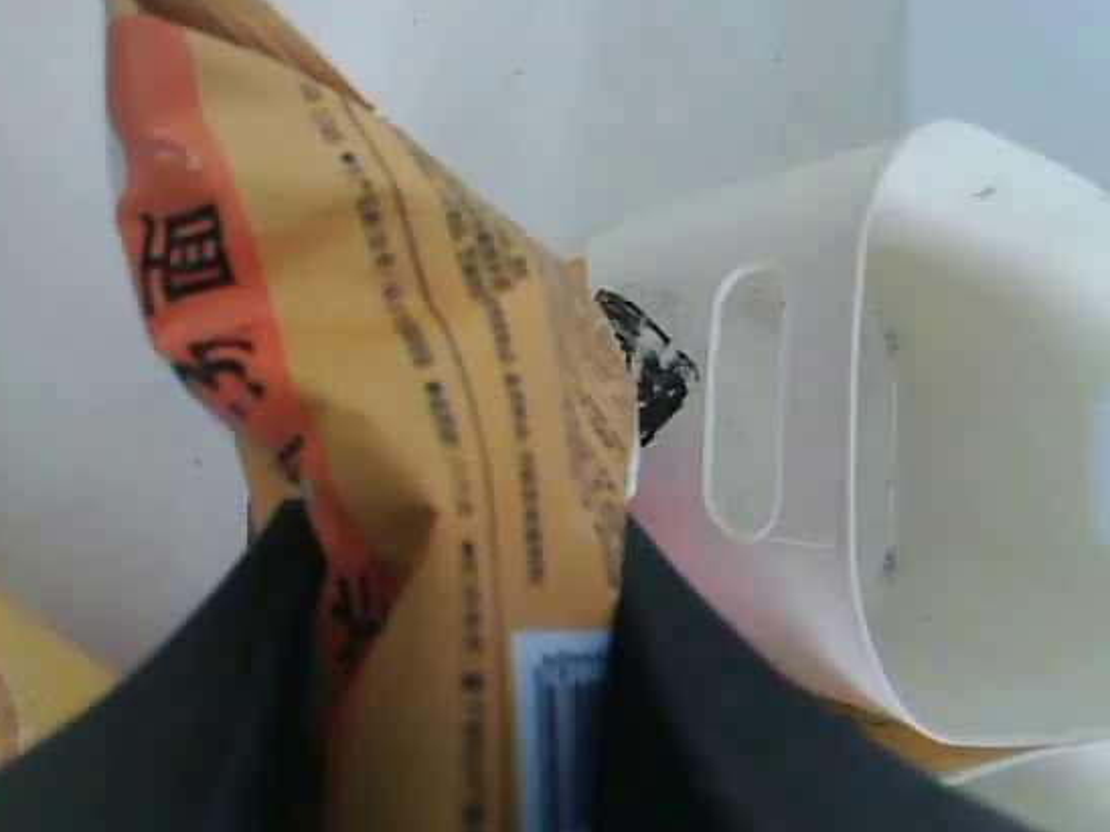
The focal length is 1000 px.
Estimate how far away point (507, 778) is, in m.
0.07
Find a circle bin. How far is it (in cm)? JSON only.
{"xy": [878, 480], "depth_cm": 49.1}
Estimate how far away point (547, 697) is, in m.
0.08
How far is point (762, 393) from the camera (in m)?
0.32
